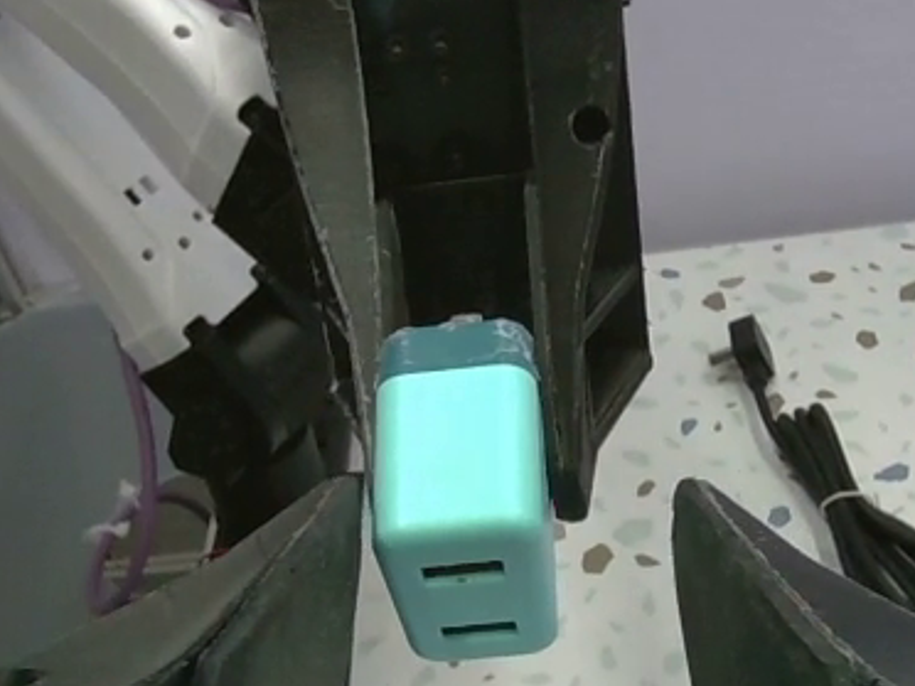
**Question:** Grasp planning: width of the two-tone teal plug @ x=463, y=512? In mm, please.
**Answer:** approximately 26 mm

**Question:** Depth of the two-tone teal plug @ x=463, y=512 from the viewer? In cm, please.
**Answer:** approximately 13.9 cm

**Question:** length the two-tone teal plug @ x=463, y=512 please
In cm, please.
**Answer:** approximately 5.5 cm

